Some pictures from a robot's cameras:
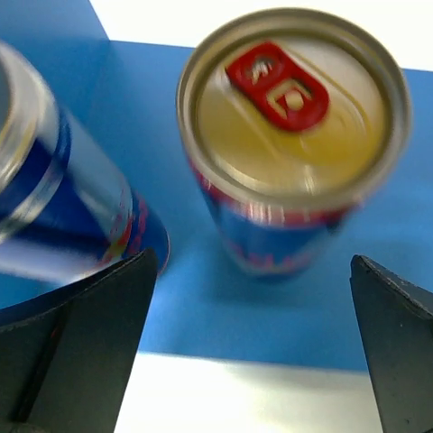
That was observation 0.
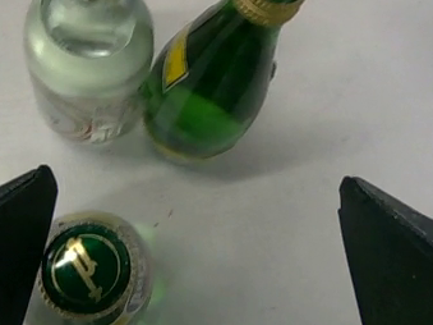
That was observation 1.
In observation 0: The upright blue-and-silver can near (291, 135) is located 8 centimetres from the end effector's fingertips.
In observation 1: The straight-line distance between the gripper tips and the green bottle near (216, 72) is 9 centimetres.
